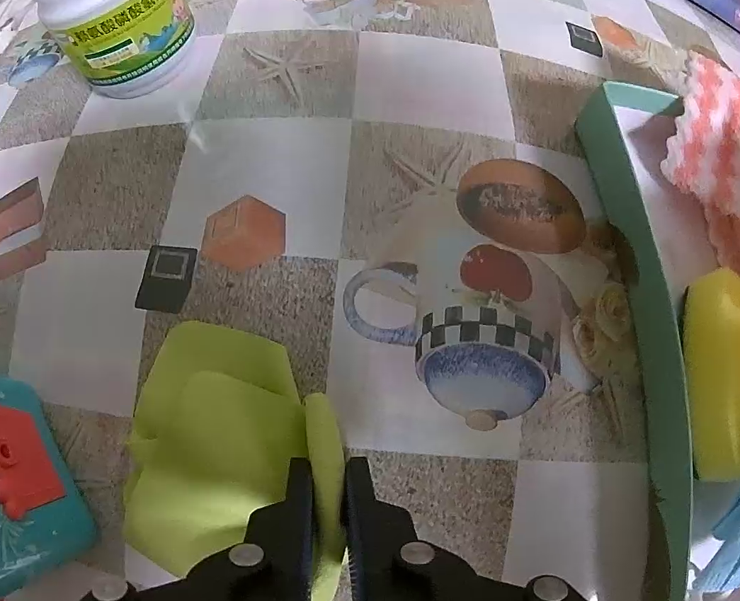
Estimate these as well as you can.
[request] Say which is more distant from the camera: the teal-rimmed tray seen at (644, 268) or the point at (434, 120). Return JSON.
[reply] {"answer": "point at (434, 120)"}
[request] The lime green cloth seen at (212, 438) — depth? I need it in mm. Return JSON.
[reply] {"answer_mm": 119}
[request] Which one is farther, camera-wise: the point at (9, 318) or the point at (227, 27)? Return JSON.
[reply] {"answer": "point at (227, 27)"}
